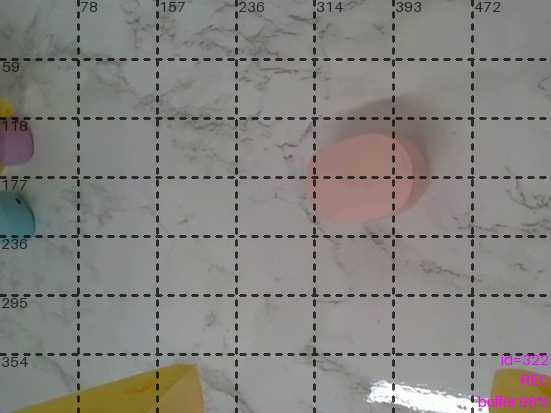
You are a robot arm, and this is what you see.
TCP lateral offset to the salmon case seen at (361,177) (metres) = 0.007 to the right
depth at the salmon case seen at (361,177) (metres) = 0.208
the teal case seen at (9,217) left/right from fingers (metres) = 0.312 to the left
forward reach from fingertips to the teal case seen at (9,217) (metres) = 0.301
